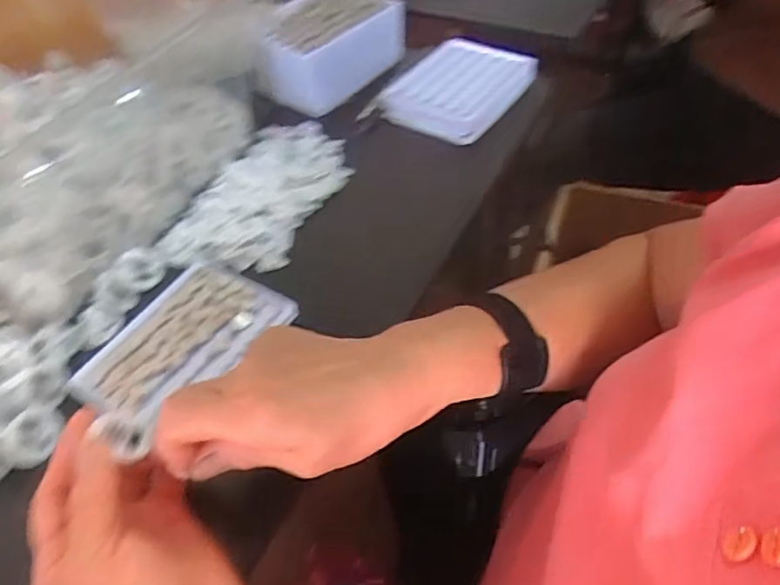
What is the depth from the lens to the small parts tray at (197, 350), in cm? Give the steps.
Edges: (92, 408), (256, 281)
Physical size across the view: about 14.6 cm
Apparent size = sqrt((256 - 92)^2 + (408 - 281)^2) = 207 px
Focal length: about 610 px
Depth = focal length * physical size / apparent size = 610 * 14.6 / 207 = 43.0 cm
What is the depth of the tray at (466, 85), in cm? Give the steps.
Edges: (377, 106), (537, 60)
Physical size across the view: about 16.7 cm
Apparent size = sqrt((537 - 377)^2 + (106 - 60)^2) = 166 px
Depth = focal length * physical size / apparent size = 610 * 16.7 / 166 = 61.4 cm
